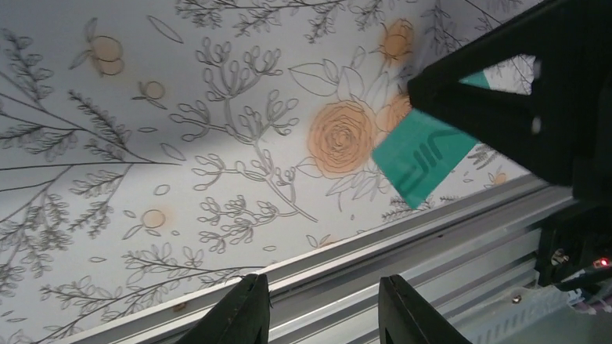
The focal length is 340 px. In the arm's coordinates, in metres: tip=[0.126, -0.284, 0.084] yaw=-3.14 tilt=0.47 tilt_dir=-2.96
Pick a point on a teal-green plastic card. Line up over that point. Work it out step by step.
Teal-green plastic card: pixel (424, 146)
Where the gripper would land: (250, 191)
Offset right in the image ≈ 0.103 m
Offset up in the image ≈ 0.008 m
Image right, in the arm's axes = (cos(yaw), sin(yaw)) = (cos(-3.14), sin(-3.14)) = (-1.000, -0.002)
Image up, in the arm's axes = (-sin(yaw), cos(yaw)) = (0.002, -1.000)
Move = offset right × image right + offset up × image up = 0.103 × (-1.000, -0.002) + 0.008 × (0.002, -1.000) = (-0.103, -0.008) m
Goal = tip + move = (0.126, -0.284) + (-0.103, -0.008) = (0.023, -0.292) m
Length of the move = √((-0.103)² + (-0.008)²) = 0.103 m
Already lined up (within 0.02 m)? 0.103 ≥ 0.02, so no
